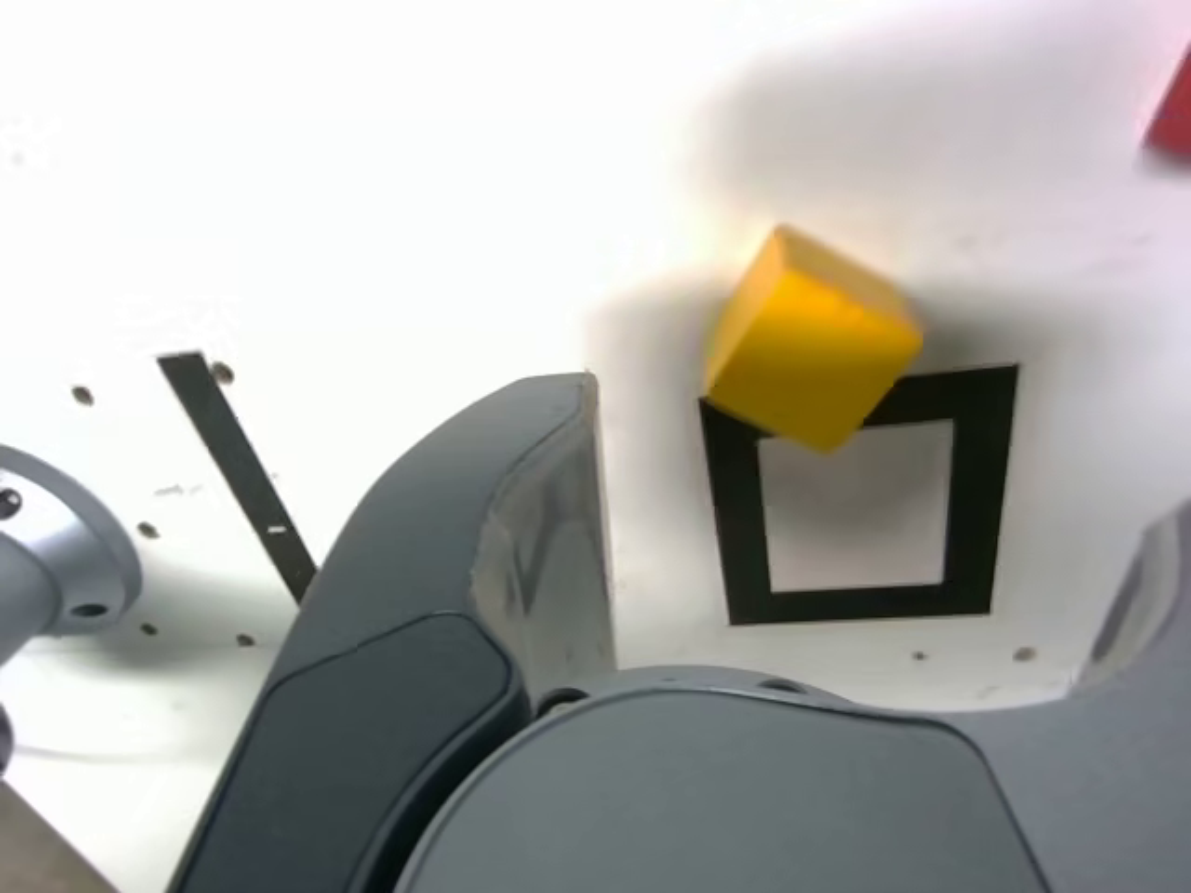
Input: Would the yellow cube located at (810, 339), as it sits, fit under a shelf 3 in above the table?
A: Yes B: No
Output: A: Yes
